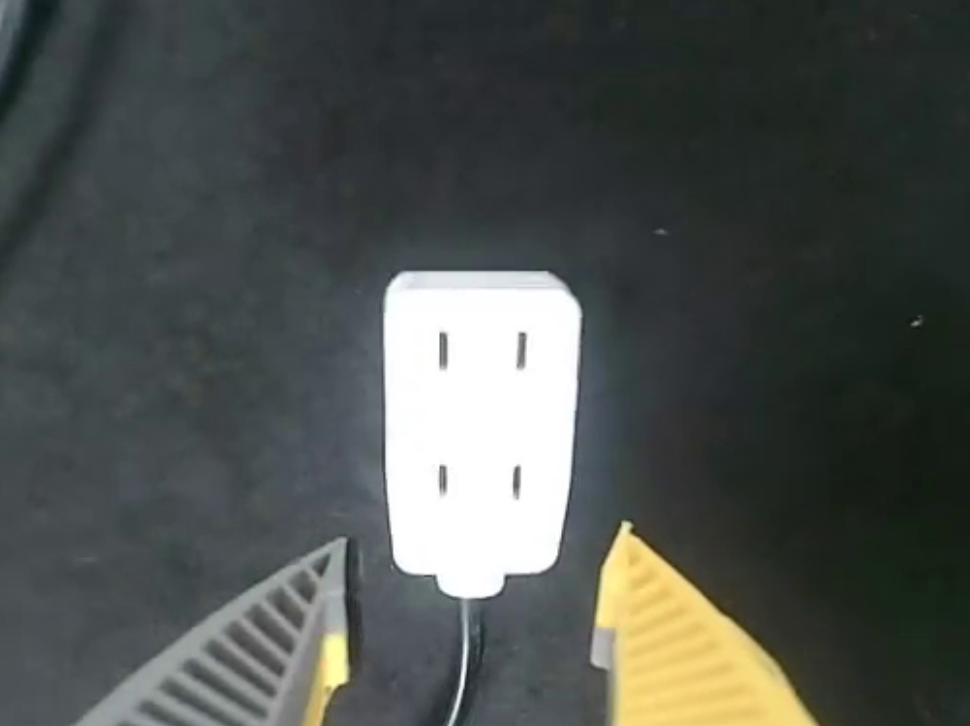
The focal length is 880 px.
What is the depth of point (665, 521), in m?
0.164
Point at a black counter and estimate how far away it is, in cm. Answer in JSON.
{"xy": [812, 210], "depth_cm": 14.2}
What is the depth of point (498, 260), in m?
0.148
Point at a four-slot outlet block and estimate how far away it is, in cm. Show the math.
Location: (483, 423)
Opposite edges: (386, 434), (572, 434)
Size in pixels = 572 - 386 = 186 px
Physical size: about 2.9 cm
Distance = focal length * physical size / size in pixels = 880 * 2.9 / 186 = 13.7 cm
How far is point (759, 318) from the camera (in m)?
0.149
